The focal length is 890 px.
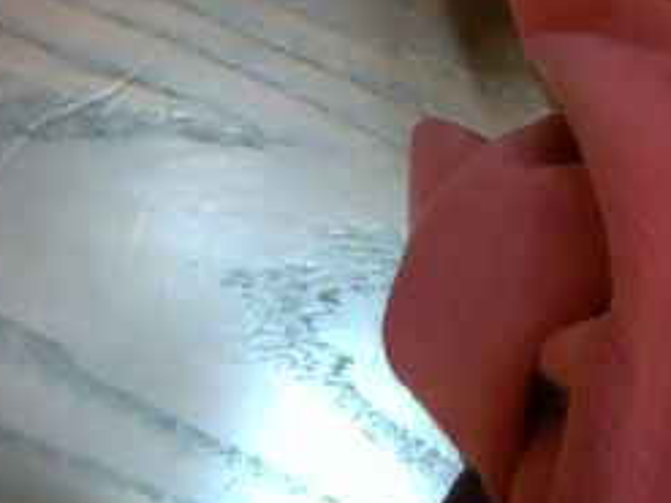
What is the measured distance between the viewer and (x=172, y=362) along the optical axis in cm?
19.8

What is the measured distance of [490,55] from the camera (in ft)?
0.563

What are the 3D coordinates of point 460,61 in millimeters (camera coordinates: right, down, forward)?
(25, -38, 173)

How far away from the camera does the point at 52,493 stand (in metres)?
0.209

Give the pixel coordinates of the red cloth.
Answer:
(634,311)

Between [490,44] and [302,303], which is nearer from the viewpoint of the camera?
[490,44]

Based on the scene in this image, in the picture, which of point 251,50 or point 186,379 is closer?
point 251,50

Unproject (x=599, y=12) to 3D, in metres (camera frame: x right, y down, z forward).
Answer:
(0.047, -0.043, 0.151)

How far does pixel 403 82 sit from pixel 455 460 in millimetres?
87

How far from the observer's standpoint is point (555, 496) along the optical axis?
3.20 inches

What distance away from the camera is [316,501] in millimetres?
208

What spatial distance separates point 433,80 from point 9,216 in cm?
8.6

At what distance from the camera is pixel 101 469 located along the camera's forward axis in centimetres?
20.7

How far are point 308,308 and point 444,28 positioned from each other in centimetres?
6.5

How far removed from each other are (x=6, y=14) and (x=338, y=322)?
8.6cm

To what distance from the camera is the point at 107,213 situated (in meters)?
0.187

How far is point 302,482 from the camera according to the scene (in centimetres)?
20.6
